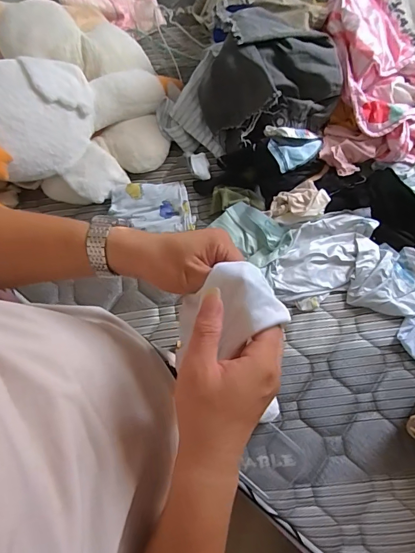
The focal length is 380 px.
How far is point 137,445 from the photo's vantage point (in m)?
0.314

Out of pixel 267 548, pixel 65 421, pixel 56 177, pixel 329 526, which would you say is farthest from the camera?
pixel 267 548

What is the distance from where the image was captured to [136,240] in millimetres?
364

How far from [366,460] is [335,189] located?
640mm

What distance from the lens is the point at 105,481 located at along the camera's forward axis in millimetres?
277

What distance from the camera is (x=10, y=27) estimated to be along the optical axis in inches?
39.67

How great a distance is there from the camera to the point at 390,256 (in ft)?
2.963

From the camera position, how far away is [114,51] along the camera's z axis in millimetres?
1012

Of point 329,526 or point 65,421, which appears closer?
point 65,421

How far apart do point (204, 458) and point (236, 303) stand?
12.1cm

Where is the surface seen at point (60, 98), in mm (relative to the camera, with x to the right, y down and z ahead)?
(-344, -416, 927)

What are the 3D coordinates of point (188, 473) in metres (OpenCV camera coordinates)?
(-0.013, 0.142, 0.271)

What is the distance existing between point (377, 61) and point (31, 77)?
82.3cm

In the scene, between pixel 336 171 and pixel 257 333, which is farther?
pixel 336 171

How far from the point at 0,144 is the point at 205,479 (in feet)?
2.937

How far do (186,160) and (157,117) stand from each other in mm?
142

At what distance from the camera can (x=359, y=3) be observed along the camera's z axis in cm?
100.8

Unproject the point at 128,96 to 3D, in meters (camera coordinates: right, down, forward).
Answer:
(-0.203, -0.464, 1.015)

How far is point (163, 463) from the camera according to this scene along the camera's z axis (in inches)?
13.17

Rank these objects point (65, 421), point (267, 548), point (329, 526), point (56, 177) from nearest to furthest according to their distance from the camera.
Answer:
point (65, 421)
point (329, 526)
point (56, 177)
point (267, 548)

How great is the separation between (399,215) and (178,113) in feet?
2.034

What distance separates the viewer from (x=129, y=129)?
1.029 metres

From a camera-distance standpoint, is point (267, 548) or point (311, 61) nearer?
point (311, 61)
